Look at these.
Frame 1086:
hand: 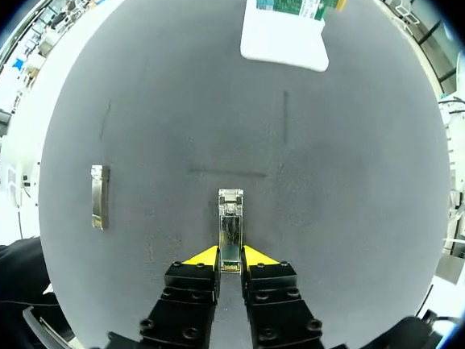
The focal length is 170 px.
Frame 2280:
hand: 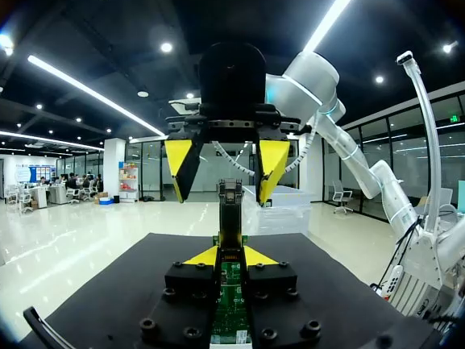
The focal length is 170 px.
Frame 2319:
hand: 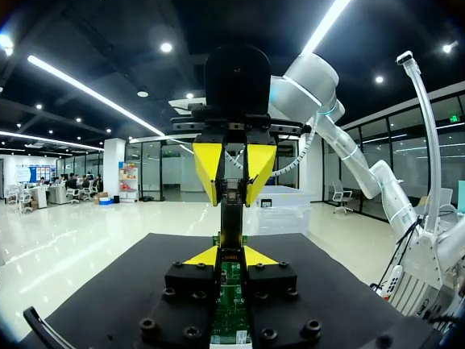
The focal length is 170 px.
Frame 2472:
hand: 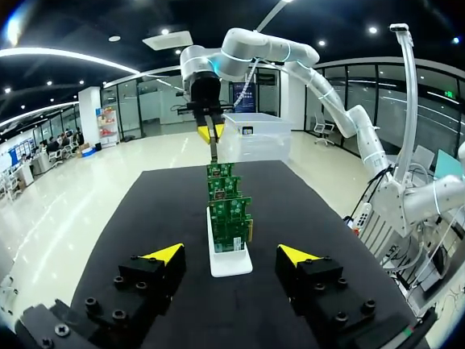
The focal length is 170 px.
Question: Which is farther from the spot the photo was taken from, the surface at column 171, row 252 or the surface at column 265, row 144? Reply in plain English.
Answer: I'd go with the surface at column 265, row 144.

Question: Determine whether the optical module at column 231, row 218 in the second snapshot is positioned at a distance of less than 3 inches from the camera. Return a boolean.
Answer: false

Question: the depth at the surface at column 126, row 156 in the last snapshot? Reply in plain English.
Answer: Estimated at 147.6 inches.

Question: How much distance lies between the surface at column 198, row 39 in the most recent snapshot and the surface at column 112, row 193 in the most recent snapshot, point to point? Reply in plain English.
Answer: Roughly 150.6 inches in a straight line.

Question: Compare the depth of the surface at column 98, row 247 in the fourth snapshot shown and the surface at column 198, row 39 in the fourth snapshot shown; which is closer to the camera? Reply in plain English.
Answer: The surface at column 98, row 247 in the fourth snapshot shown sits closer.

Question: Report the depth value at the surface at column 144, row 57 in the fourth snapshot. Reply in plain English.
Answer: 135.1 inches, roughly.

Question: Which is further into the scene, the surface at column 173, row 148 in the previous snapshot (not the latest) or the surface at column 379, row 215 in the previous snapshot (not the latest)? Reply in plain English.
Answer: The more distant is the surface at column 173, row 148 in the previous snapshot (not the latest).

